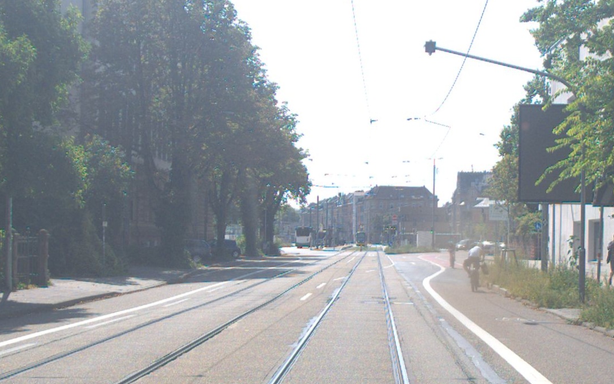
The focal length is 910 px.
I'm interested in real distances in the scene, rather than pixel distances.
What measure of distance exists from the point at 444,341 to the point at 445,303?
8832 mm

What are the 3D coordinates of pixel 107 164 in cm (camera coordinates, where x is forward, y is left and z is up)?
(3685, 790, 103)

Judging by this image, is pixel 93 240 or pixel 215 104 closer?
pixel 93 240

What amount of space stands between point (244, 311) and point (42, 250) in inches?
487

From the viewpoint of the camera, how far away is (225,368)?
11107 mm

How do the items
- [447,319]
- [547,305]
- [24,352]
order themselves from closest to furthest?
[24,352], [447,319], [547,305]

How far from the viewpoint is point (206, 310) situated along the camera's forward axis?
19.9 metres

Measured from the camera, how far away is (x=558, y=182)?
2958 centimetres

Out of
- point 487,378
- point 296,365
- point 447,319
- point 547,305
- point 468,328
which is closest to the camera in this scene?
point 487,378

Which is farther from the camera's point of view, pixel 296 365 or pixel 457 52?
pixel 457 52

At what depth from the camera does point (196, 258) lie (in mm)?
56794

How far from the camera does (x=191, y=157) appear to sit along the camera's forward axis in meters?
54.3

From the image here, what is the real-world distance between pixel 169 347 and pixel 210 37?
34.8 meters

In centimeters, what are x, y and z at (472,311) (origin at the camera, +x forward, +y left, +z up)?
(2082, -384, -262)

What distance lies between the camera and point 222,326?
16565 mm

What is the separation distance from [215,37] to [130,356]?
118ft

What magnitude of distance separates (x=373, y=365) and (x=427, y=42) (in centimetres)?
1337

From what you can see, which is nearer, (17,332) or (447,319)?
(17,332)

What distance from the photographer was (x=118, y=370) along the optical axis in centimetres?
1099

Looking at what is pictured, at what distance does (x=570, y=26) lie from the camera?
2081 centimetres

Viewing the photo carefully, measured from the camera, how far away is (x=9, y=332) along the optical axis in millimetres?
16425

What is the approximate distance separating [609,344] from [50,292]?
17628mm

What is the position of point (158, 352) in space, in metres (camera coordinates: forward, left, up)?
(12.80, 2.07, -2.13)
